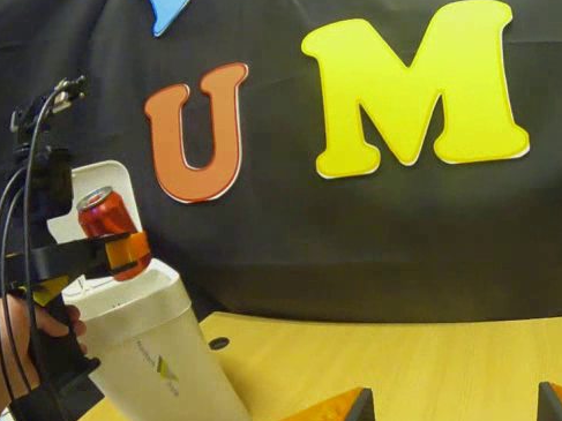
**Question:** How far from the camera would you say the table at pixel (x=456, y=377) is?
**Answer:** Roughly 48.5cm.

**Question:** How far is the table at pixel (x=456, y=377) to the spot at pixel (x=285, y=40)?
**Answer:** They're about 73.8cm apart.

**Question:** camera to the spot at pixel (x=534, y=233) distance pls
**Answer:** 48.7cm.

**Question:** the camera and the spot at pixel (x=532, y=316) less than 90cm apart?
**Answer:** yes

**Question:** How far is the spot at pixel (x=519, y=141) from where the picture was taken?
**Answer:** Somewhere near 45.7cm.

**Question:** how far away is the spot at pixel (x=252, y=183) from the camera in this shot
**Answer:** 73.6cm, roughly.

